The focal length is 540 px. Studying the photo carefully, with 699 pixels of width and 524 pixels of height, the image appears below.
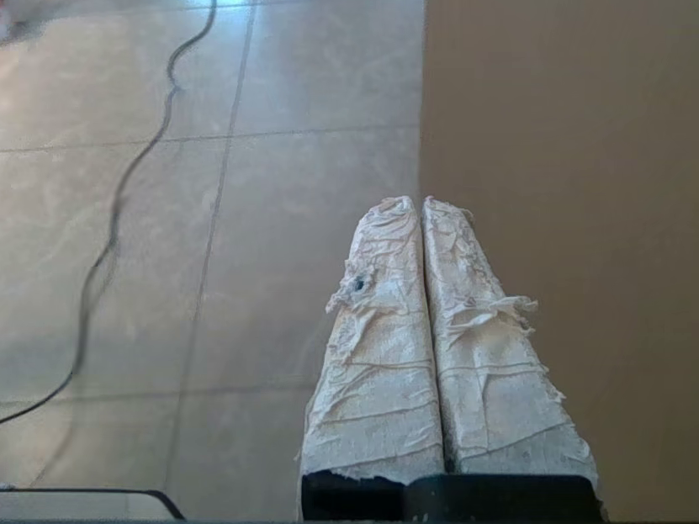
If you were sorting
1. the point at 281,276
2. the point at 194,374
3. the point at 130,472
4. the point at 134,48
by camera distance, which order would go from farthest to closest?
the point at 134,48, the point at 281,276, the point at 194,374, the point at 130,472

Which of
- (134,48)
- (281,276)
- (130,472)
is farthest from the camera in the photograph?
(134,48)

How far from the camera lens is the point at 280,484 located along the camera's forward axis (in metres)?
0.740

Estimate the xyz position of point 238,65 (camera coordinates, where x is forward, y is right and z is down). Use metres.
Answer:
(1.393, -0.286, -0.505)

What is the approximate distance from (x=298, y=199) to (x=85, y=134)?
0.555 m

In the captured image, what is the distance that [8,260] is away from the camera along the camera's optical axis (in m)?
1.026

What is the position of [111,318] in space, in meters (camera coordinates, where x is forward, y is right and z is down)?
(0.928, -0.400, 0.094)

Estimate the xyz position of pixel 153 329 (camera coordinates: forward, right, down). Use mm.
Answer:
(910, -324, 111)

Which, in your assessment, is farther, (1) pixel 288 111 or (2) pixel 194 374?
(1) pixel 288 111

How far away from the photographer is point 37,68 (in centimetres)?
144.2

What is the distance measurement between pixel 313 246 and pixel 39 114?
0.807 metres

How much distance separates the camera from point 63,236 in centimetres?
105.4

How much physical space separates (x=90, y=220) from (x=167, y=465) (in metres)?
0.540

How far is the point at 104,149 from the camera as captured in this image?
1.215 m

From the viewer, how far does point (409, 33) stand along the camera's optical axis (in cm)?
144.8

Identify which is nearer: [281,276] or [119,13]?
[281,276]

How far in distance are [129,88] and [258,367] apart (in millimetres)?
882

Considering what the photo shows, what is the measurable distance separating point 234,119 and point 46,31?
761mm

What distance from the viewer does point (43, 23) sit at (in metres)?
1.604

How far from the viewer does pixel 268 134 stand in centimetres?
121.1

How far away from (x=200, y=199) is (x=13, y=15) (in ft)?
3.317

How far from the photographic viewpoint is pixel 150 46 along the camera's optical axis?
1.479 meters

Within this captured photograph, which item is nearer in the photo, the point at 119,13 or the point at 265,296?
the point at 265,296
